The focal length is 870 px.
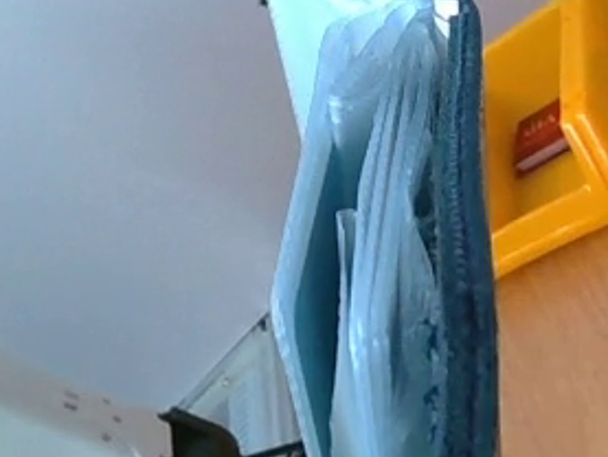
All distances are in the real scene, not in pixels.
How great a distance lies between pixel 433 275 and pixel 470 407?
12 mm

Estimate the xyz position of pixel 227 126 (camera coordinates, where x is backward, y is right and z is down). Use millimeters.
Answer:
(-761, -62, -85)

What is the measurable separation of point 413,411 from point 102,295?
793 millimetres

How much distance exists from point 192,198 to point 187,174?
25 millimetres

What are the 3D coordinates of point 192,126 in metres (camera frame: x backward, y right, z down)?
(-0.758, -0.091, -0.084)

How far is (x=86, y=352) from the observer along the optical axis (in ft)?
2.881

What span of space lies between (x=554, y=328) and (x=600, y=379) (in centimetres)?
6.1

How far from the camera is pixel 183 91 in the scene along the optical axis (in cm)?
74.0

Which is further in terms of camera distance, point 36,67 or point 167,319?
point 167,319

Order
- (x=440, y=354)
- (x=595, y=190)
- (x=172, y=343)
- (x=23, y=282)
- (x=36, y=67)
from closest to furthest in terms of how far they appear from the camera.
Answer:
(x=440, y=354) < (x=595, y=190) < (x=36, y=67) < (x=23, y=282) < (x=172, y=343)

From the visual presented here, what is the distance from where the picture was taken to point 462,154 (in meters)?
0.079

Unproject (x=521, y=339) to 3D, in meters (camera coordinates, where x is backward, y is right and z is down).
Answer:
(-0.559, 0.144, 0.073)

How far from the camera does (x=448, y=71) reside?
0.270 feet

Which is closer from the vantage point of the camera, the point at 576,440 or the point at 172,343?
the point at 576,440

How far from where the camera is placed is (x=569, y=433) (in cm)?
48.2

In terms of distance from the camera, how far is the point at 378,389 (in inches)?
2.95

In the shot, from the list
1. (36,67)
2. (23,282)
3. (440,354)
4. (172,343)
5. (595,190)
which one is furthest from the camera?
(172,343)

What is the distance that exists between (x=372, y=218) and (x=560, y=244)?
52.8 cm

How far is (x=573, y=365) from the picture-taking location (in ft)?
1.666

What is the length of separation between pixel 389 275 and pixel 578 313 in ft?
1.593

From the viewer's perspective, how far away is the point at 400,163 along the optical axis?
0.080m

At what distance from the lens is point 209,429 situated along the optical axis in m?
0.573

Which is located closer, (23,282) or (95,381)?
(23,282)
